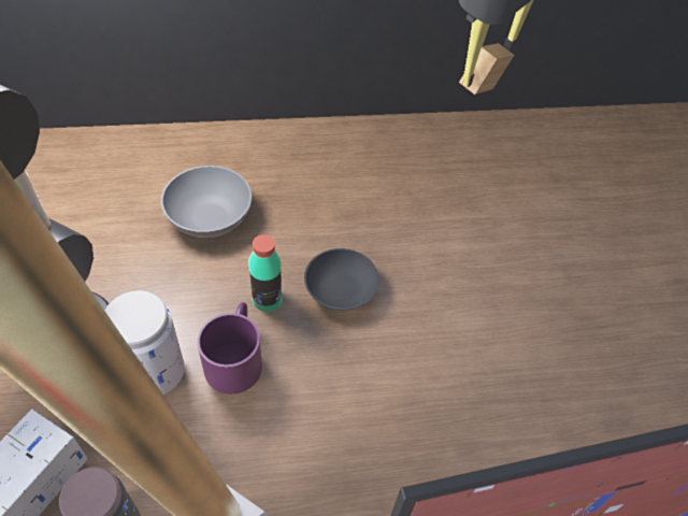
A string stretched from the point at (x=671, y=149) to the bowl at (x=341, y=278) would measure 707 millimeters.
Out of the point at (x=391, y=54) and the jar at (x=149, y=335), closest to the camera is the jar at (x=149, y=335).
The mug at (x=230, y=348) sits 969 millimeters from the camera.
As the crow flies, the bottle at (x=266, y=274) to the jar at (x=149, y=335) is 191 millimeters.
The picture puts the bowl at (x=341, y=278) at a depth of 1054 millimeters.
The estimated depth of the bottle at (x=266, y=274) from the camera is 940 millimeters.
